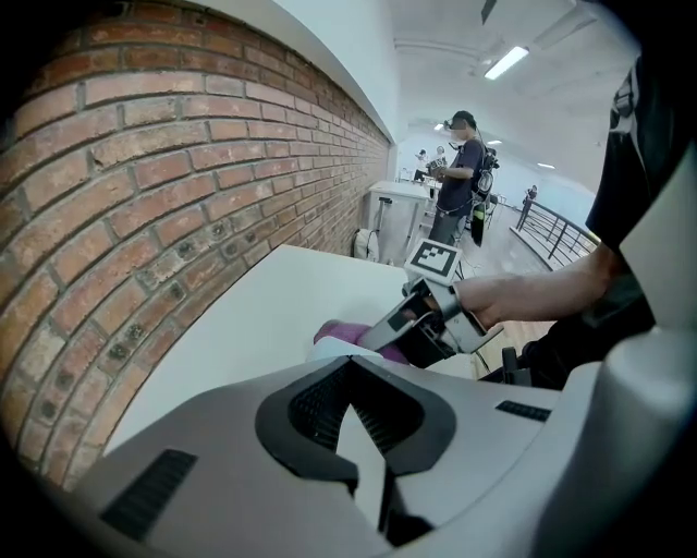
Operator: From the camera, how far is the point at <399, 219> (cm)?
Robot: 259.1 cm
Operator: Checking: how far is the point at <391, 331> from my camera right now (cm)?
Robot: 19.2 cm
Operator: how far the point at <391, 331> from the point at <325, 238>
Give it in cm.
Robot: 85.9 cm
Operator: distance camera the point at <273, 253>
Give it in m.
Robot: 0.539 m
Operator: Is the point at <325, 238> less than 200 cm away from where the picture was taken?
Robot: yes
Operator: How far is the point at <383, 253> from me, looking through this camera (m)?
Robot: 2.251 m
